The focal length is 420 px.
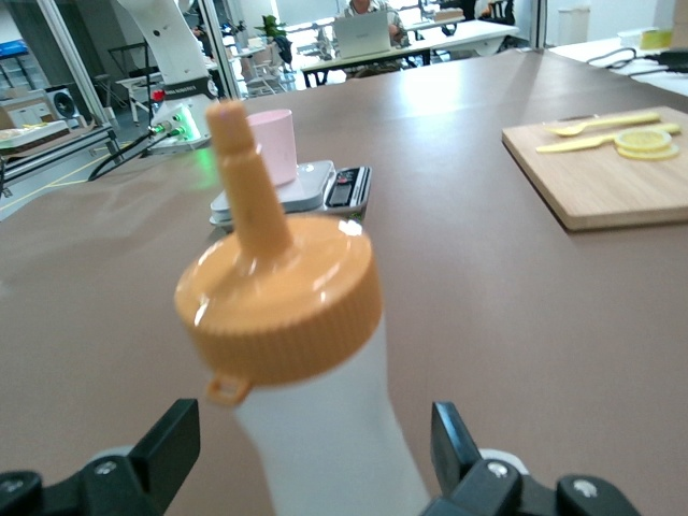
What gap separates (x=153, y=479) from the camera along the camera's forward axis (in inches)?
4.54

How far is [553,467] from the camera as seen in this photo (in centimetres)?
20.7

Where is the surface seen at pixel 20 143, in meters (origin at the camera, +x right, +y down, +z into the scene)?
(-1.246, -0.445, 1.576)

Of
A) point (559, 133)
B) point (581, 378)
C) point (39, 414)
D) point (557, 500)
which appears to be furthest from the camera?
point (559, 133)

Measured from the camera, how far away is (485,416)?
239 mm

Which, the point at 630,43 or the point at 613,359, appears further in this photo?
the point at 630,43

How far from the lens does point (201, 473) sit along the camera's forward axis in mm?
239

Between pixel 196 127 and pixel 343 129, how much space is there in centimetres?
40.8

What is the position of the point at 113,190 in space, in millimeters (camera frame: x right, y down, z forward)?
(-462, -137, 818)

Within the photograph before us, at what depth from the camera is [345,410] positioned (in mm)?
103

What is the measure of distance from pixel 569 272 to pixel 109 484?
343 millimetres

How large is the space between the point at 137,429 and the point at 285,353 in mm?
247

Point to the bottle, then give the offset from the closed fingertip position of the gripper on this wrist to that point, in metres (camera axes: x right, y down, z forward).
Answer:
(323,431), offset (0.005, -0.017, -0.061)

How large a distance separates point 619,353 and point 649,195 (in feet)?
0.722

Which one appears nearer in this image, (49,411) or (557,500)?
(557,500)

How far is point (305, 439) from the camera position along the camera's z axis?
10.4 cm

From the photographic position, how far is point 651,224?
38.1cm

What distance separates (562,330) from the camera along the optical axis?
0.938 feet
